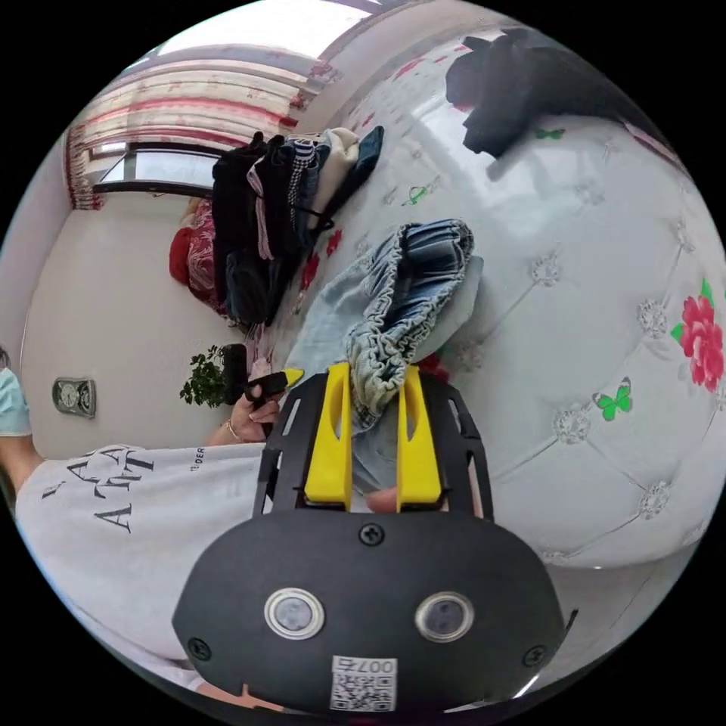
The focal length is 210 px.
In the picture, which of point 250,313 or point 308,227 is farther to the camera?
point 250,313

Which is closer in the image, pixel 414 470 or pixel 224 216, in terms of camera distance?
pixel 414 470

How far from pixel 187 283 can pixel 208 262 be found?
19.33 inches

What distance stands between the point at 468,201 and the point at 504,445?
29.8cm

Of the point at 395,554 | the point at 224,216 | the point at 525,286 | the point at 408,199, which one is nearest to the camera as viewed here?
the point at 395,554

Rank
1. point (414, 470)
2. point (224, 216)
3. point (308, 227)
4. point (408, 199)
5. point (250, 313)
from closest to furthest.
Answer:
point (414, 470) → point (408, 199) → point (224, 216) → point (308, 227) → point (250, 313)

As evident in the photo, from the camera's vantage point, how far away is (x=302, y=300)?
66.3 centimetres

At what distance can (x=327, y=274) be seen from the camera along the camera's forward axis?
530 mm

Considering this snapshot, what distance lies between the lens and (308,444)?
75mm

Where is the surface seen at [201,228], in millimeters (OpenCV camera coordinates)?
(-1125, -998, 1019)

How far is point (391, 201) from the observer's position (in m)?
0.339

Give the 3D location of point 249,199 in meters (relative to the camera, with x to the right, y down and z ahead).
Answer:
(-0.319, -0.486, 0.432)

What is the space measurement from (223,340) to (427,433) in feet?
6.211

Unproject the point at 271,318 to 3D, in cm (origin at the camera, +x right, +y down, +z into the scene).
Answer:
(-46.5, -26.6, 100.3)

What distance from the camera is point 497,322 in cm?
18.5

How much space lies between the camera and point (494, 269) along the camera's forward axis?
187 mm

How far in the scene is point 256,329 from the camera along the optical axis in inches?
54.35

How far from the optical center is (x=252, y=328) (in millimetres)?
1433

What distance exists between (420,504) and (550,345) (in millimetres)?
181

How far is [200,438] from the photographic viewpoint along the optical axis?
1334 mm

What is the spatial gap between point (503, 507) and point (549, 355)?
0.149m

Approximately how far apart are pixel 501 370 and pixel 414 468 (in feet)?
0.544

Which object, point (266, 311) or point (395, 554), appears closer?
point (395, 554)
